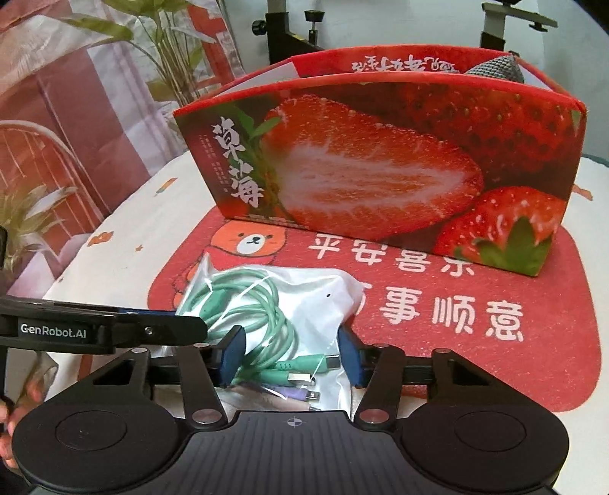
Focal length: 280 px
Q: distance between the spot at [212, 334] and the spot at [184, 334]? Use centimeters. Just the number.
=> 2.2
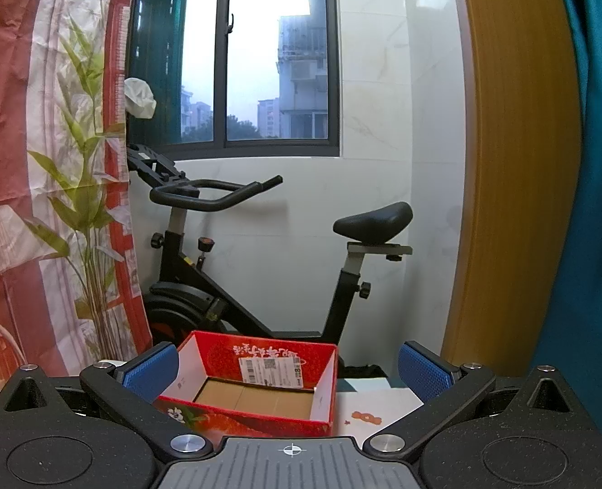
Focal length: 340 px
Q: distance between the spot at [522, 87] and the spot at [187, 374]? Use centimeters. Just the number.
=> 94.8
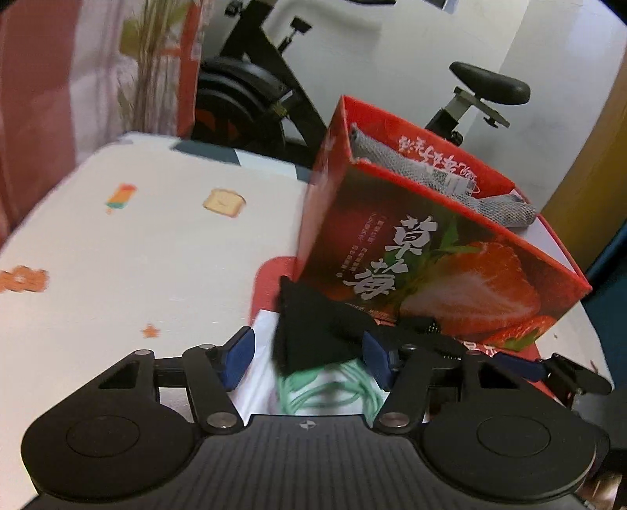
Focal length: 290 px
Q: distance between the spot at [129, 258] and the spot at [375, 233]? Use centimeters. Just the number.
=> 19.9
